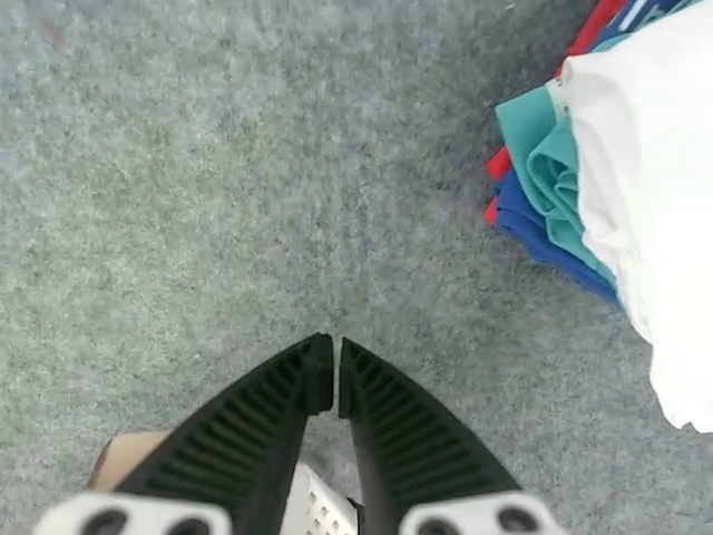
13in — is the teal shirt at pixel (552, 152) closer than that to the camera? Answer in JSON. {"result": true}
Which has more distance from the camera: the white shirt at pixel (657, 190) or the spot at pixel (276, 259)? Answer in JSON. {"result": "spot at pixel (276, 259)"}
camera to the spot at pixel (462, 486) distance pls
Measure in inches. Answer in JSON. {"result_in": 3.3}
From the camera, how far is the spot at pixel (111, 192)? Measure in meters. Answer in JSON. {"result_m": 0.219}
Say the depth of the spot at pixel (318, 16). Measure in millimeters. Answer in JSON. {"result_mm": 198}
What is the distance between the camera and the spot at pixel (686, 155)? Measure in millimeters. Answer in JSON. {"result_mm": 142}
